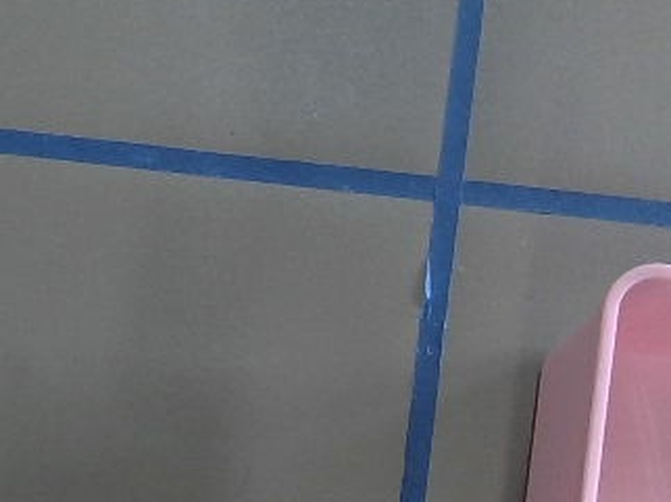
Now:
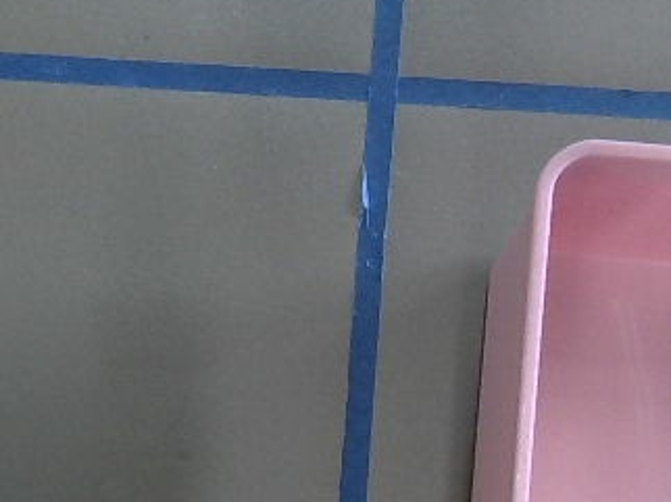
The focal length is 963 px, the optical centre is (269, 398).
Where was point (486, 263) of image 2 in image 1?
[539, 355]
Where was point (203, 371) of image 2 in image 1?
[269, 443]
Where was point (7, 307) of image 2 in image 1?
[89, 373]
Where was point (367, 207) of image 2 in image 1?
[430, 298]
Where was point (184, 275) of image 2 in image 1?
[256, 353]
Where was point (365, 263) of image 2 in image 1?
[425, 350]
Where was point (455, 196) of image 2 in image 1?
[511, 292]
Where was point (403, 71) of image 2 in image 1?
[468, 175]
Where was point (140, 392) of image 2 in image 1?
[209, 459]
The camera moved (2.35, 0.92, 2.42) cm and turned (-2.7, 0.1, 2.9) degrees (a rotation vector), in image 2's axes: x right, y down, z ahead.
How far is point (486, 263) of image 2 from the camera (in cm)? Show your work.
Match in image 1: (539, 355)
Lens distortion: small
With the camera's turn undone = (539, 355) rotated by (2.7, -0.1, -2.9) degrees = (534, 296)
Disparity in x = 534 - 486 = 48 px
Pixels from centre = 534 - 269 = 265 px
Depth = (focal length * move right - pixels from centre * move ahead) / disparity = (963 * 2.35 - 265 * 2.42) / 48 = (2263.05 - 641.3) / 48 = 1621.75 / 48 = 33.8 cm
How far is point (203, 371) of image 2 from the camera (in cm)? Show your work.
Match in image 1: (269, 443)
Lens distortion: small
With the camera's turn undone = (269, 443) rotated by (2.7, -0.1, -2.9) degrees = (268, 398)
Disparity in x = 268 - 203 = 65 px
Pixels from centre = 268 - 269 = -1 px
Depth = (focal length * move right - pixels from centre * move ahead) / disparity = (963 * 2.35 - (-1) * 2.42) / 65 = (2263.05 - (-2.42)) / 65 = 2265.47 / 65 = 34.9 cm
